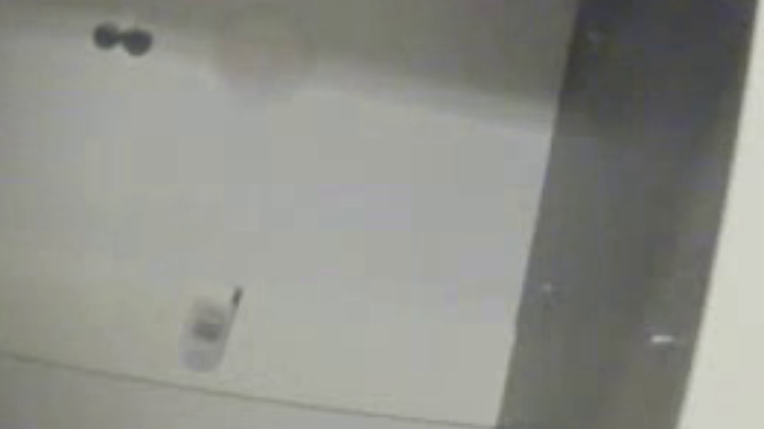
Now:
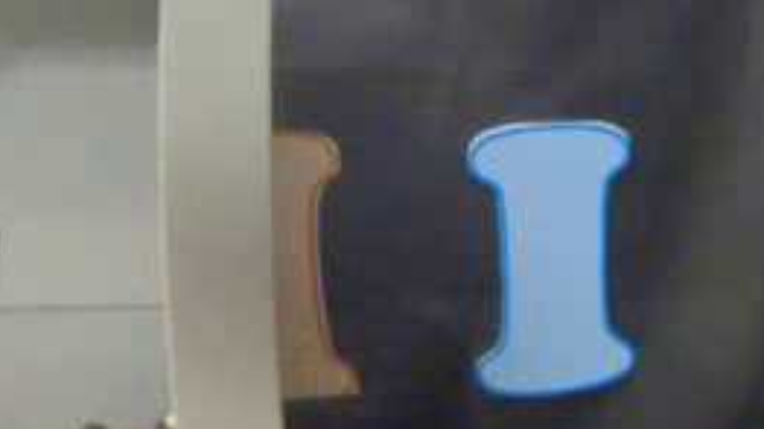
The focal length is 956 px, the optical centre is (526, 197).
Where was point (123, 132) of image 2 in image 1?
[441, 188]
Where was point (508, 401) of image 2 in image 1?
out of view
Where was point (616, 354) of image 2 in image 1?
out of view
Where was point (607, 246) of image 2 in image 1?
out of view
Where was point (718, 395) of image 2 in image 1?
out of view
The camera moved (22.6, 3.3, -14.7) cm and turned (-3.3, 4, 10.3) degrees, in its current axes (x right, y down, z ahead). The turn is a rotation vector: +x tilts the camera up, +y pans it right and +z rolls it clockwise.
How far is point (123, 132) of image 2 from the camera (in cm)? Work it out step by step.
In image 1: (441, 188)
Lens distortion: too large to triangulate
Depth by eye ~ 71.5 cm
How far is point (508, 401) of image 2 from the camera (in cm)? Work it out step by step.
In image 1: out of view, so can't triangulate
Depth by eye ~ 93.3 cm
